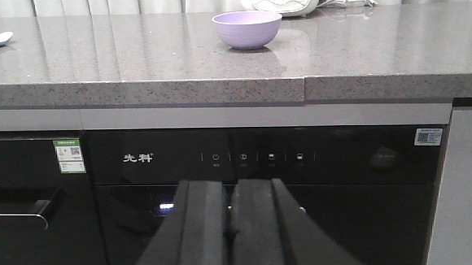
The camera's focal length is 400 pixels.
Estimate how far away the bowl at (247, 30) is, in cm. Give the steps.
Real span ≈ 11.6 cm
Endpoints: (216, 30), (277, 30)
Span in the image = 277 − 216 = 61 px
Distance = focal length × real span ÷ span in the image = 400 × 11.6 ÷ 61 = 76.1 cm
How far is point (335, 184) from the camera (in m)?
0.69
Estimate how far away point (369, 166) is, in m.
0.68
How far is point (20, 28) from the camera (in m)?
1.10
